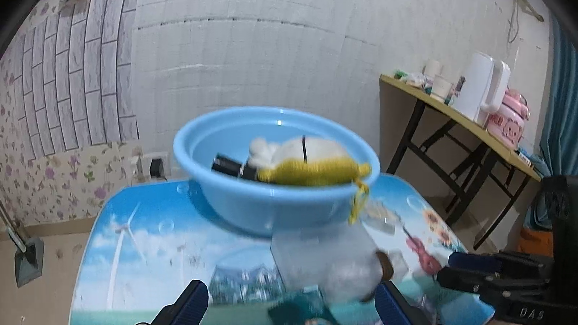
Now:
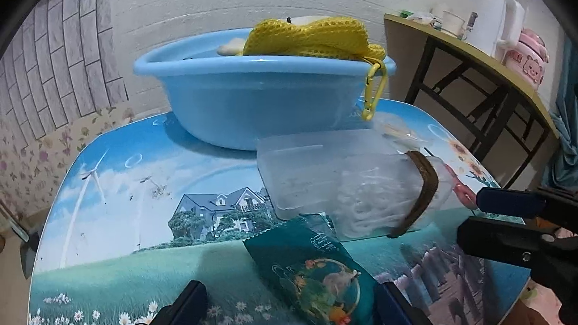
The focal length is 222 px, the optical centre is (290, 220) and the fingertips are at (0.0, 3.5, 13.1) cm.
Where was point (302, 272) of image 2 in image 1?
out of view
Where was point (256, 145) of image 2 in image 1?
[271, 234]
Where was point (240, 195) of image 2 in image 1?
[259, 271]
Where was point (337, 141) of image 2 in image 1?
[329, 236]
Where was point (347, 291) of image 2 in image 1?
out of view
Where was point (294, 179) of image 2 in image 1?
[299, 269]
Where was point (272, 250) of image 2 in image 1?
[283, 313]
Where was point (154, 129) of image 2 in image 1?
[181, 197]
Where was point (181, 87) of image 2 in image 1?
[215, 191]
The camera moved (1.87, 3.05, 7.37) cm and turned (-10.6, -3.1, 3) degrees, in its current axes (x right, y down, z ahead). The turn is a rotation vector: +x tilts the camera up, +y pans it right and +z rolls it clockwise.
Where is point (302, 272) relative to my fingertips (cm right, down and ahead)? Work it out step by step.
Same point in image 1: out of view, so can't triangulate
Depth ≈ 11.9 cm
Right of the camera = (x - centre x) · depth / focal length = (302 - 290) · 11.9 / 222 = 0.6 cm
Down from the camera = (y - centre y) · depth / focal length = (272 - 220) · 11.9 / 222 = 2.8 cm
Offset = (right, down, depth) - fingertips = (0.6, 2.8, 11.9) - (0.0, 3.5, 13.1) = (0.6, -0.7, -1.2) cm
Between the fingers? yes
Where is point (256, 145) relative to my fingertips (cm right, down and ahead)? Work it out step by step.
Same point in image 1: (271, 234)
Lens distortion: too large to triangulate
Depth ≈ 15.8 cm
Right of the camera ≈ -2.5 cm
Down from the camera ≈ -5.6 cm
Offset = (right, down, depth) - fingertips = (-2.5, -5.6, 15.8) - (0.0, 3.5, 13.1) = (-2.5, -9.1, 2.7) cm
Between the fingers? no
